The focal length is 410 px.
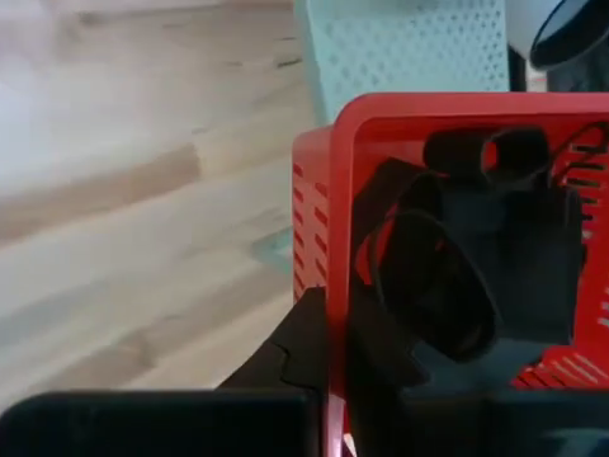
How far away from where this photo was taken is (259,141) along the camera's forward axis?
0.369 meters

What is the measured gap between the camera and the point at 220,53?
0.336 metres

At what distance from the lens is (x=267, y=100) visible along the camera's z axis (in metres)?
0.369

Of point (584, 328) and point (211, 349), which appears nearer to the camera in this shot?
point (584, 328)

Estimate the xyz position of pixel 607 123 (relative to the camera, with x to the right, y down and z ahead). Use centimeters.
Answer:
(11.9, -4.1, 16.3)

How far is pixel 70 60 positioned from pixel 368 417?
0.295 m

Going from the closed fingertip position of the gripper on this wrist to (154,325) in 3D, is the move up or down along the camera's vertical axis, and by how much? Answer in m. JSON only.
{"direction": "down", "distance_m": 0.057}

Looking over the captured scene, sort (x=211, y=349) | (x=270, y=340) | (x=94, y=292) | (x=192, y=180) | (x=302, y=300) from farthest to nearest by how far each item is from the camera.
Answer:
(x=211, y=349)
(x=192, y=180)
(x=94, y=292)
(x=302, y=300)
(x=270, y=340)

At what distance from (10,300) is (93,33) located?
0.610ft

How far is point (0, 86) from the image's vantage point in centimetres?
24.6

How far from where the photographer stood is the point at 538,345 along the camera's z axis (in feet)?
0.452

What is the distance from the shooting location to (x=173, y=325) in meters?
0.334

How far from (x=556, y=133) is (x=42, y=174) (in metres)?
0.291

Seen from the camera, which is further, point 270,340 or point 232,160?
point 232,160

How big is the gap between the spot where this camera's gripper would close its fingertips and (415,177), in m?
0.055

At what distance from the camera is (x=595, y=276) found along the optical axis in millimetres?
176

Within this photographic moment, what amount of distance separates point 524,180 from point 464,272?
4.0 centimetres

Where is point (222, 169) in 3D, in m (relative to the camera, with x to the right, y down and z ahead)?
(-0.070, -0.050, 0.348)

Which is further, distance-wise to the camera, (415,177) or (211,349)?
(211,349)

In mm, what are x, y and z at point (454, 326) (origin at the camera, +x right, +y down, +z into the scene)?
(48, 31, 131)

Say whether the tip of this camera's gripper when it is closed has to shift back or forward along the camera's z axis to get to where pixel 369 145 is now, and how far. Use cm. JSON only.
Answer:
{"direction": "forward", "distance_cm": 4.1}

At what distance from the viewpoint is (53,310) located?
0.277 metres

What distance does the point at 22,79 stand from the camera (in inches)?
9.94

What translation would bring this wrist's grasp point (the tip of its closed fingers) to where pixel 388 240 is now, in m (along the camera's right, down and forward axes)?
(0.021, -0.016, 0.030)

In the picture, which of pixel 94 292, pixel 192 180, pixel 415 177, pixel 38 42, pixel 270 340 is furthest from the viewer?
pixel 192 180

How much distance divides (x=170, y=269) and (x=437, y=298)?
24.6 centimetres

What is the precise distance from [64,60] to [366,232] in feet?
0.815
